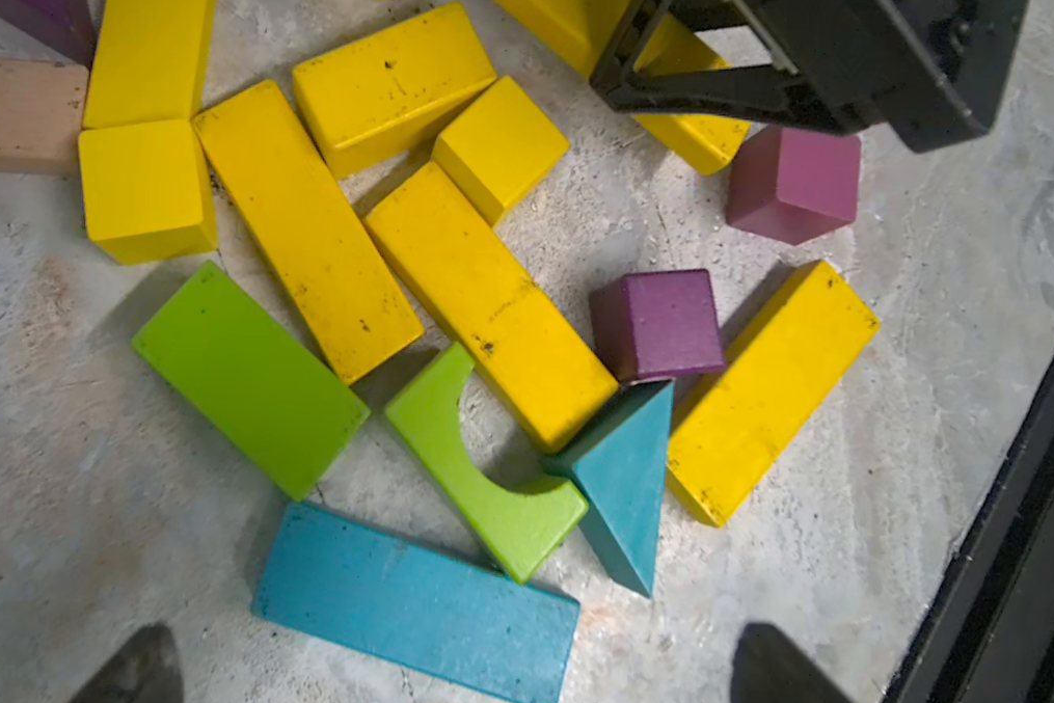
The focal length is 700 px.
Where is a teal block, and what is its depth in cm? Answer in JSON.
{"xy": [368, 592], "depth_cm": 19.5}
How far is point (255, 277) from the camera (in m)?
0.220
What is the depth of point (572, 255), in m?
0.240
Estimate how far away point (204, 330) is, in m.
0.187
